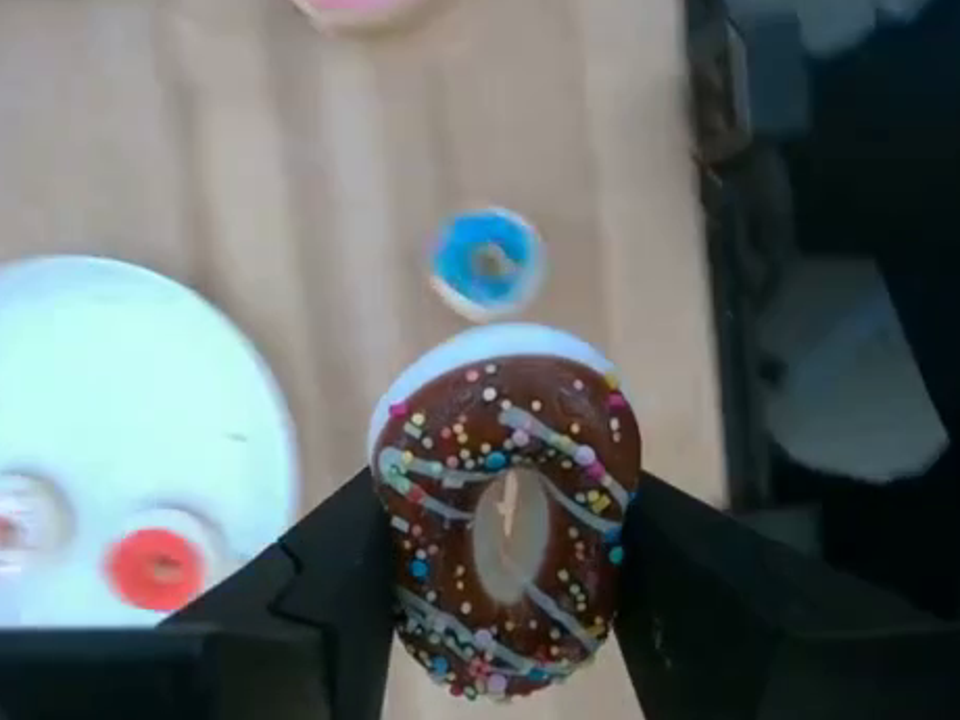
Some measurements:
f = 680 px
Distance from the fingertips to the small brown sprinkled donut at (508, 522): 0.8 inches.
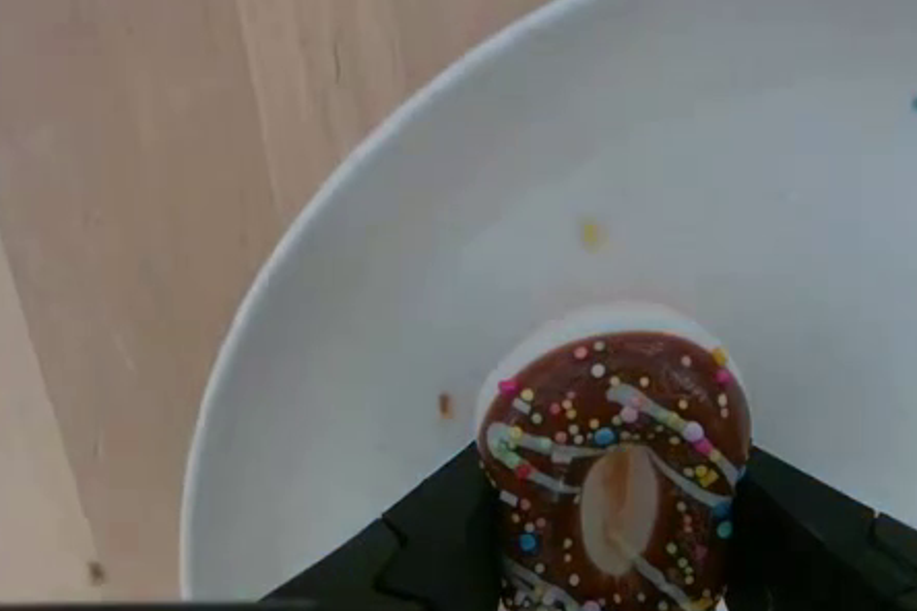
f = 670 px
Distance from the fingertips to the small brown sprinkled donut at (616, 496): 0.9 inches.
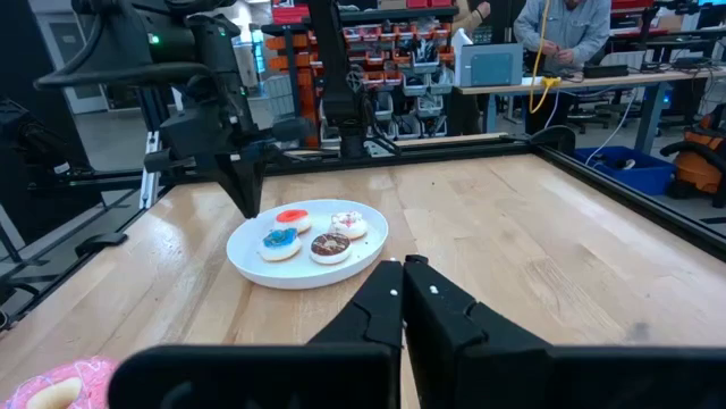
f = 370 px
Distance from the fingertips to the round white plate at (307, 256): 13.4 inches.
